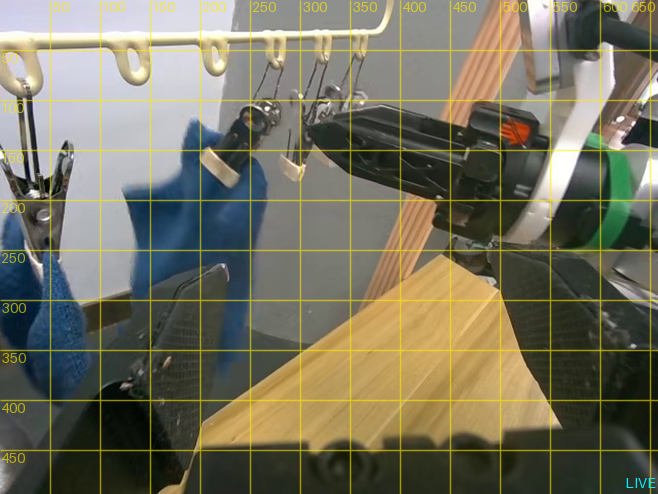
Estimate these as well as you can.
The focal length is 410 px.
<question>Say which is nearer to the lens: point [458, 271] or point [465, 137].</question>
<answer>point [465, 137]</answer>
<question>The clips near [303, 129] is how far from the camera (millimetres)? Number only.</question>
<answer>195</answer>
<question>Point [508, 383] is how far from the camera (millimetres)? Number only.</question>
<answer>429</answer>
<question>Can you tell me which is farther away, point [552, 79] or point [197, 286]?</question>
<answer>point [552, 79]</answer>
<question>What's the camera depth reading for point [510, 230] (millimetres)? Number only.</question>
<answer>176</answer>
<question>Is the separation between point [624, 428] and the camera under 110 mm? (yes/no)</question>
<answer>yes</answer>
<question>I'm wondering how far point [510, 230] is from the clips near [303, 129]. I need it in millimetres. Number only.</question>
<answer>106</answer>
